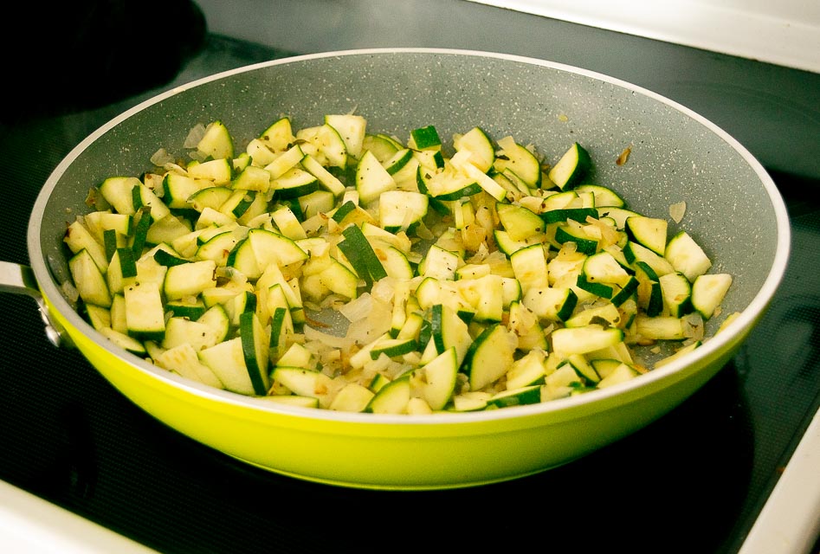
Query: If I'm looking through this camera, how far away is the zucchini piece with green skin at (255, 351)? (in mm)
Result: About 433 mm
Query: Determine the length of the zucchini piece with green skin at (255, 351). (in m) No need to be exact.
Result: About 0.03 m
